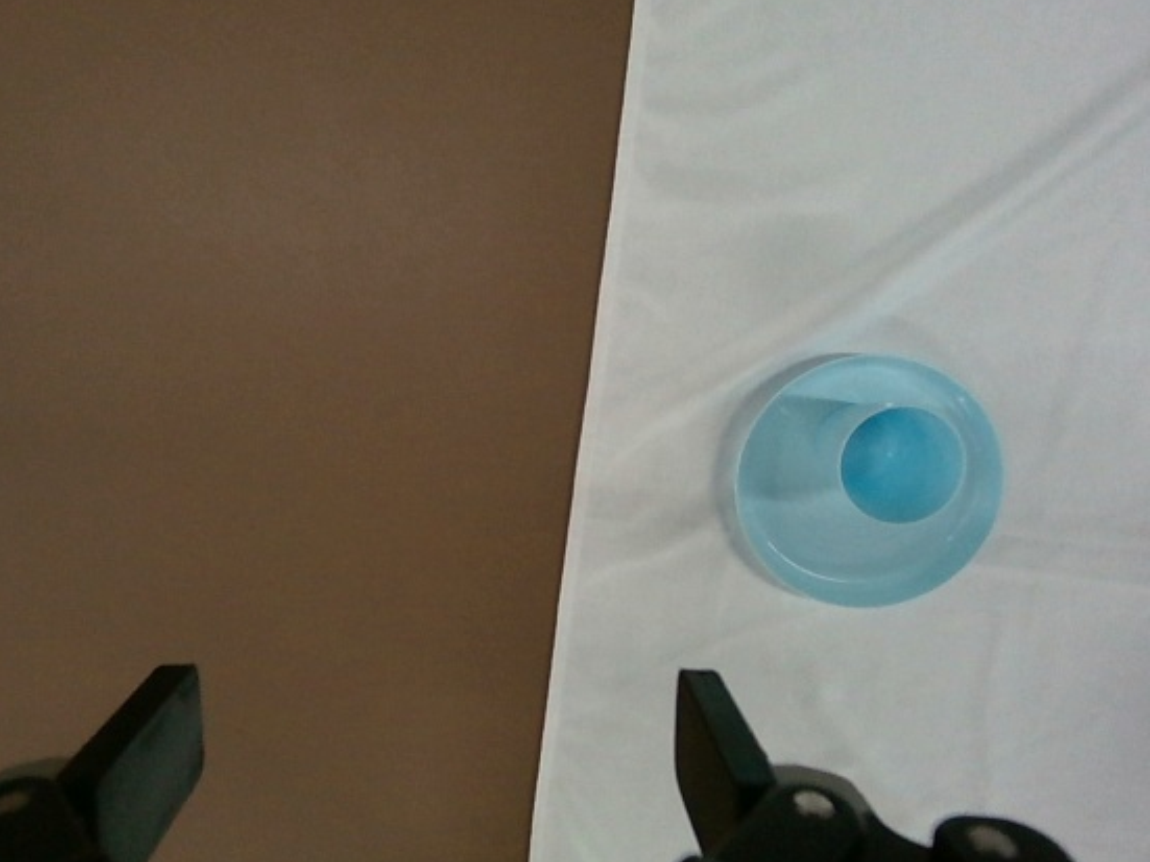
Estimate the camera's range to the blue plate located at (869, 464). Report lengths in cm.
57.9 centimeters.

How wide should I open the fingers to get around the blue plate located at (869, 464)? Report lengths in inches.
7.3 inches.

